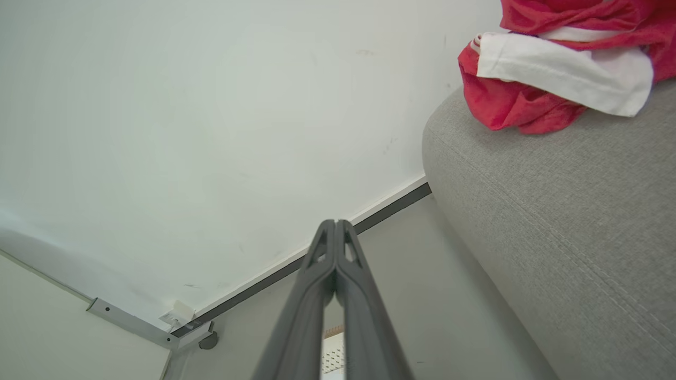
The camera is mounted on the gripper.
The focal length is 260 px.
Let me know whether the spot at pixel (63,119) is farther from the camera than 420 millimetres.
A) Yes B) No
Answer: A) Yes
Let me know whether the spot at pixel (326,97) is farther from the camera than 1000 millimetres.
A) Yes B) No
Answer: B) No
Let me know whether the spot at pixel (111,69) is farther from the camera than 300 millimetres.
A) Yes B) No
Answer: A) Yes
Let me know whether the spot at pixel (256,305) is farther from the camera than 2000 millimetres.
A) Yes B) No
Answer: B) No
Let me know whether the spot at pixel (515,231) is farther from the camera than 100 millimetres.
A) Yes B) No
Answer: A) Yes
Let me know whether the spot at pixel (89,227) is farther from the camera than 600 millimetres.
A) Yes B) No
Answer: A) Yes
Camera distance of the spot at pixel (61,49)?
A) 929 millimetres B) 539 millimetres
Answer: B) 539 millimetres
Estimate the true distance between the spot at pixel (111,69) and the spot at pixel (89,227).
A) 777 millimetres B) 498 millimetres
Answer: B) 498 millimetres
